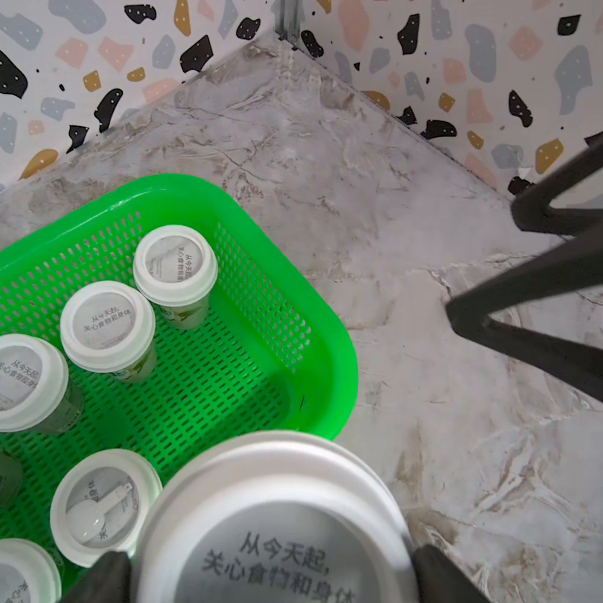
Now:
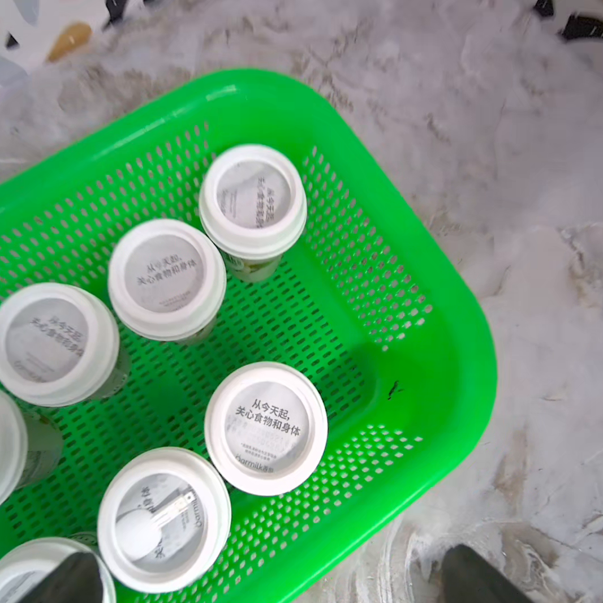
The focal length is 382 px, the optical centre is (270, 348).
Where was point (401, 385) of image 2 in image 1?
[305, 397]
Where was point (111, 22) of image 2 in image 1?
[73, 147]
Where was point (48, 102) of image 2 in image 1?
[20, 206]
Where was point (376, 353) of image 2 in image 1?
[289, 376]
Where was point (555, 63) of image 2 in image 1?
[414, 154]
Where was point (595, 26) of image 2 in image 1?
[445, 128]
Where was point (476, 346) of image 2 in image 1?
[340, 351]
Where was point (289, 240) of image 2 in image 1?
[204, 289]
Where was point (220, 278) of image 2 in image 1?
[150, 320]
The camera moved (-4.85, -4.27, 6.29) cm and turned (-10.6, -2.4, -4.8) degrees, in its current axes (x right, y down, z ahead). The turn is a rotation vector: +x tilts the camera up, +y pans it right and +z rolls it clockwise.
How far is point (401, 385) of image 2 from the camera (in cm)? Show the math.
Match in image 1: (305, 397)
Lens distortion: small
With the camera's turn undone = (305, 397) rotated by (10.6, 2.4, 4.8) degrees = (320, 330)
Parallax in x = 320 − 401 = -81 px
Pixels from centre = 320 − 270 = 50 px
Depth = (focal length × move right − pixels from centre × move ahead) / parallax = (382 × (-4.85) − 50 × 6.29) / (-81) = (-1852.7 − 314.5) / (-81) = -2167.2 / (-81) = 26.8 cm
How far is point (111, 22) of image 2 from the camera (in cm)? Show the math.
Match in image 1: (73, 147)
Lens distortion: small, but non-square pixels can throw off triangulation
Depth by eye ≈ 36.4 cm
